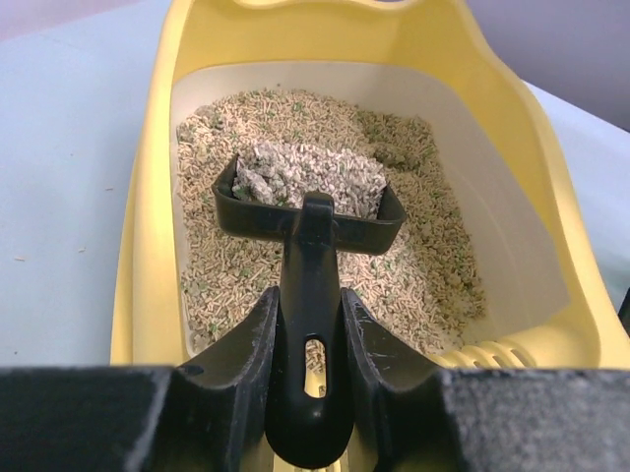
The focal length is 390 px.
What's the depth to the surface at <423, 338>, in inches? The z-distance from the camera to the surface at <423, 338> is 11 in.
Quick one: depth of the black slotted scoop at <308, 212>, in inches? The camera is separated from the black slotted scoop at <308, 212> by 6 in.
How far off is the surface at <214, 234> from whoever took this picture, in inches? The surface at <214, 234> appears at a camera distance of 12 in.
